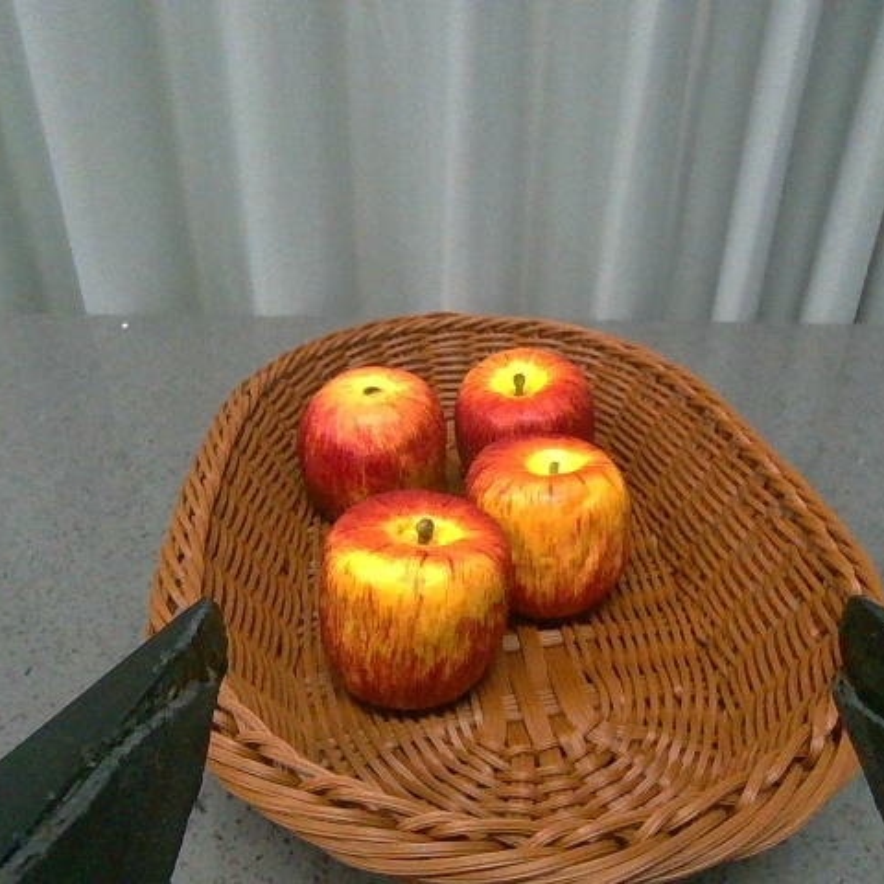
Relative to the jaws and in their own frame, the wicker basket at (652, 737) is 5.8 centimetres right, 13.7 centimetres down and 8.8 centimetres forward.
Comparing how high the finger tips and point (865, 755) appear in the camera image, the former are higher.
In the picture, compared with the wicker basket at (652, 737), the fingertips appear higher.
